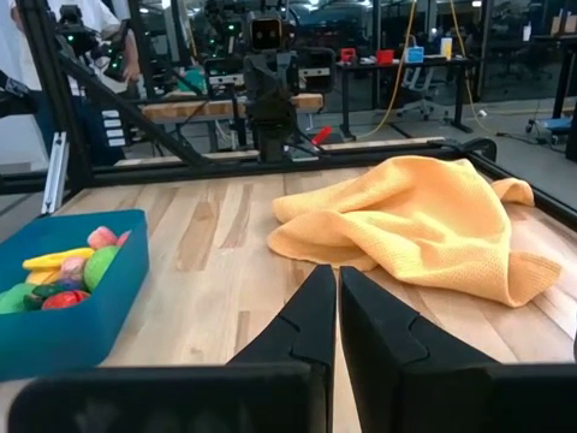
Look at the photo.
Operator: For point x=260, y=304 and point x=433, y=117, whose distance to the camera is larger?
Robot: point x=433, y=117
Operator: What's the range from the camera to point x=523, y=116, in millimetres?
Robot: That's 4490 millimeters.
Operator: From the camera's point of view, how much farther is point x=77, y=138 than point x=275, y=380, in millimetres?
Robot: Estimated 673 millimeters.
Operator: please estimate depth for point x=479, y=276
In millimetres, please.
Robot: That's 360 millimeters.
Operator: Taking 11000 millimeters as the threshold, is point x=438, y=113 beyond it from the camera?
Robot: No.
